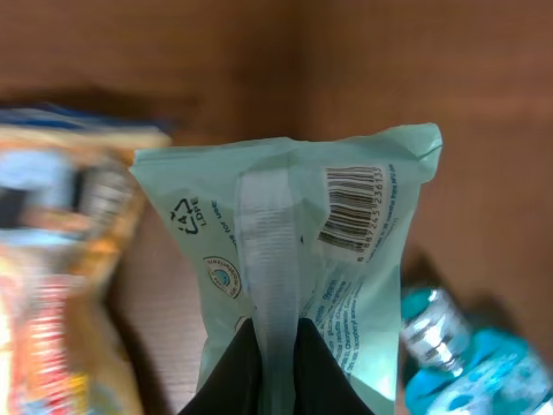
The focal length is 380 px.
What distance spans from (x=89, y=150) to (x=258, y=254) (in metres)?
0.103

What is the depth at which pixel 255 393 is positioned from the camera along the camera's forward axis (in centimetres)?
6.8

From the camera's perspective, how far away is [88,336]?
176 millimetres

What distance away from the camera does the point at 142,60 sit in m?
0.197

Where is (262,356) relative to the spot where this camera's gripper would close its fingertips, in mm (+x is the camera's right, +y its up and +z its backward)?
(-1, 3, 18)

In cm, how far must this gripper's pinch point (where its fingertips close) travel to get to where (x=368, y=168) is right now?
5.1

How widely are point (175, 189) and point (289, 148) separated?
0.033 meters

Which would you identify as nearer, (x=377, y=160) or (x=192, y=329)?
(x=377, y=160)

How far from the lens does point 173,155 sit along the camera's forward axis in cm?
9.7

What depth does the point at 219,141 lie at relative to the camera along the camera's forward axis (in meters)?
0.202

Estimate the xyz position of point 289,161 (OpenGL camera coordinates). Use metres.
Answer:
(0.004, 0.012, -0.102)

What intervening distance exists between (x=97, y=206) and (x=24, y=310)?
0.050 metres

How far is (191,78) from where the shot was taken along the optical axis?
19.9 centimetres

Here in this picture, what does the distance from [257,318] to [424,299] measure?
137mm

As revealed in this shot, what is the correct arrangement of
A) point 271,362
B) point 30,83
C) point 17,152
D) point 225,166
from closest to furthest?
point 271,362 < point 225,166 < point 17,152 < point 30,83

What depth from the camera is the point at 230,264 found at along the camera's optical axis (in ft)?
0.308

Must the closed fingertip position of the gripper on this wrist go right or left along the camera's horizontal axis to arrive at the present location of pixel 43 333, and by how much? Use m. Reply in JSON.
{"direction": "left", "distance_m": 0.094}

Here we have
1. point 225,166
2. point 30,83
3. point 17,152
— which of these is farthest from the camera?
point 30,83

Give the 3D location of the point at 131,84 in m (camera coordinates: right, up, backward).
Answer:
(-0.077, 0.065, -0.197)

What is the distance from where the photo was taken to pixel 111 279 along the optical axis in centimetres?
20.4

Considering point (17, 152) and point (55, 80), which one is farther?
point (55, 80)

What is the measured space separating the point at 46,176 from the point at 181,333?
11.1cm

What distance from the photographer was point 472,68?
20.7cm

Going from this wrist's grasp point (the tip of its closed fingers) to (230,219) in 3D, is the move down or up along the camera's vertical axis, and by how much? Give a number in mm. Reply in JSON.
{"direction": "up", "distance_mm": 31}

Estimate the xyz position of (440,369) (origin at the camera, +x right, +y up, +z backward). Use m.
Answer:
(0.083, -0.082, -0.190)

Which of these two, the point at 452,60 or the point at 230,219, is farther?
the point at 452,60

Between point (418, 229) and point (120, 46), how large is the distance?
0.624 ft
